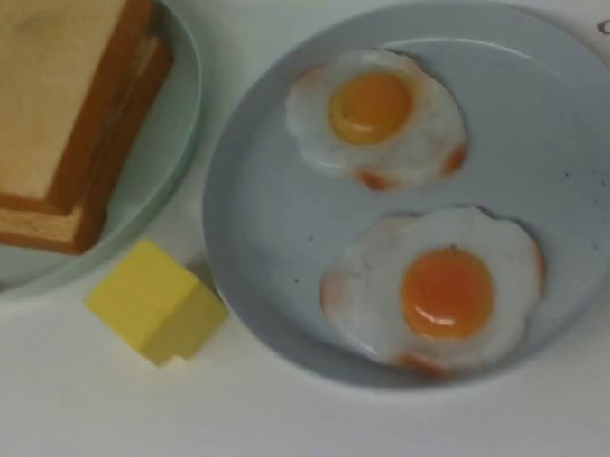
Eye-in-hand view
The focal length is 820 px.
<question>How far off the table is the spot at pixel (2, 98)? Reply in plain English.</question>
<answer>It's 4.4 cm up.</answer>
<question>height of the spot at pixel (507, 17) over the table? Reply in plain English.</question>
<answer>It's 1.7 cm up.</answer>
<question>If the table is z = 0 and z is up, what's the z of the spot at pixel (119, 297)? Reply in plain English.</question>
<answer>It's 3.5 cm up.</answer>
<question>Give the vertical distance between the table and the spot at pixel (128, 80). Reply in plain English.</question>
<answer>Its height is 2.0 cm.</answer>
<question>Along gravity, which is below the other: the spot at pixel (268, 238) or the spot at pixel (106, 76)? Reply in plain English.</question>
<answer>It's the spot at pixel (268, 238).</answer>
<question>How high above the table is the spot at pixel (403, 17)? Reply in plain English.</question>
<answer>It's 1.6 cm up.</answer>
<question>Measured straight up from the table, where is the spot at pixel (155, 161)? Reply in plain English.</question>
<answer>It's 0.0 cm up.</answer>
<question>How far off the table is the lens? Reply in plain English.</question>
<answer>The camera is at 31.1 cm.</answer>
